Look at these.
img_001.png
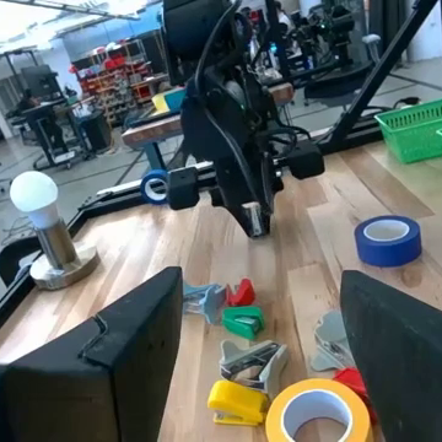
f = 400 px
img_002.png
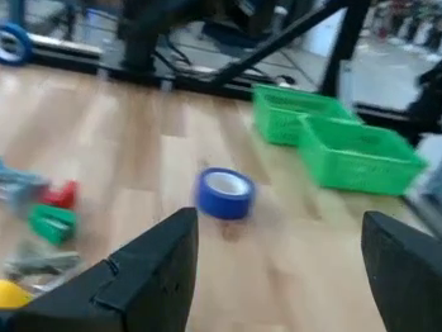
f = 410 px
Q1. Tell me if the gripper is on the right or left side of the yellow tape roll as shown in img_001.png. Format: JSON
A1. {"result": "left"}

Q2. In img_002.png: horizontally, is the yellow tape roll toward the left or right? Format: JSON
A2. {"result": "left"}

